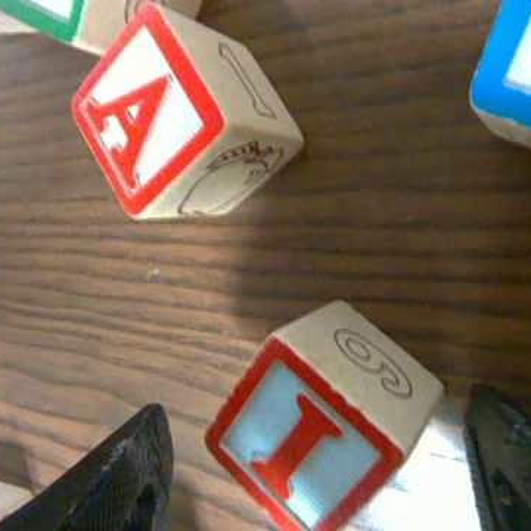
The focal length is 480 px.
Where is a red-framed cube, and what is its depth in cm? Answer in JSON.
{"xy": [189, 130], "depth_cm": 8.3}
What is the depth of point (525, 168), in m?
0.087
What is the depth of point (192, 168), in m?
0.086
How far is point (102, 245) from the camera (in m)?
0.139
